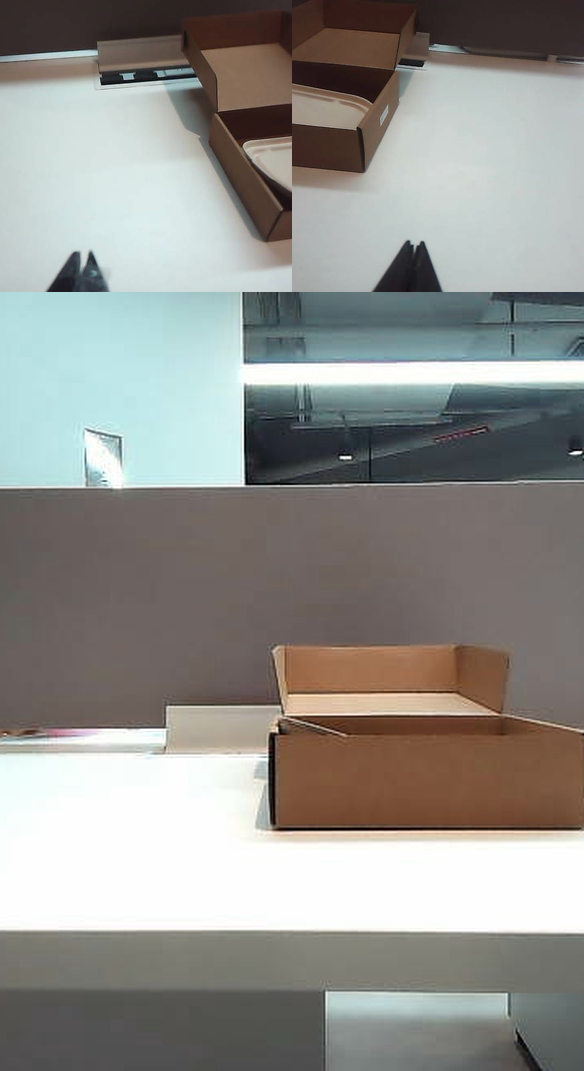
The axial distance from the jaws to the brown cardboard paper box located at (241, 182) is 27.2 centimetres.
Relative to the jaws, the side-to-side position of the brown cardboard paper box located at (241, 182) is 18.0 centimetres right.
